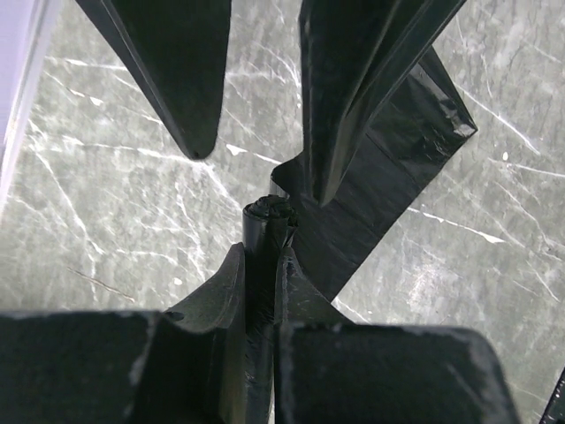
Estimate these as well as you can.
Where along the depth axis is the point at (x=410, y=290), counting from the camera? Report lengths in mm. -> around 383 millimeters
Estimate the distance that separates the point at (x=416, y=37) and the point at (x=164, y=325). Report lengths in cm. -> around 9.6 centimeters
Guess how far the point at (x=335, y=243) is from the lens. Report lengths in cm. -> around 39.7 centimeters
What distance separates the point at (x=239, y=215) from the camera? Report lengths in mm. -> around 414 millimeters
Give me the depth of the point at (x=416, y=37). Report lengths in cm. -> around 9.4 centimeters
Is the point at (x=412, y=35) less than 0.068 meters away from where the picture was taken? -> no
